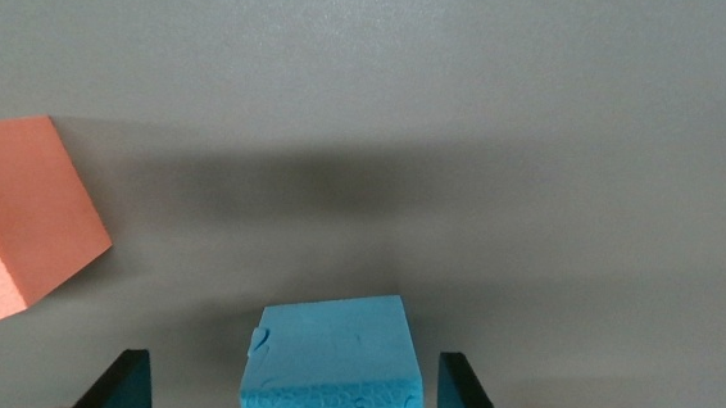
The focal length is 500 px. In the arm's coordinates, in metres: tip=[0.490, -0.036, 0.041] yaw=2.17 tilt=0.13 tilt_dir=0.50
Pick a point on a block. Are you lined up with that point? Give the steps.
Block: pixel (330, 385)
Spot straight below the gripper: (296, 364)
Error right in the image ≈ 0.011 m
Error up in the image ≈ 0.001 m
Image right, in the arm's axes = (cos(yaw), sin(yaw)) = (cos(2.17), sin(2.17)) = (-0.564, 0.826)
Image up, in the arm's axes = (-sin(yaw), cos(yaw)) = (-0.826, -0.564)
Move = error right * image right + error up * image up = 0.011 * (-0.564, 0.826) + 0.001 * (-0.826, -0.564) = (-0.007, 0.009) m
New position = tip + move = (0.490, -0.036) + (-0.007, 0.009) = (0.483, -0.027) m
Distance to move = sqrt((-0.007)^2 + 0.009^2) = 0.011 m
Lined up (within 0.02 m)? 0.011 < 0.02, so yes
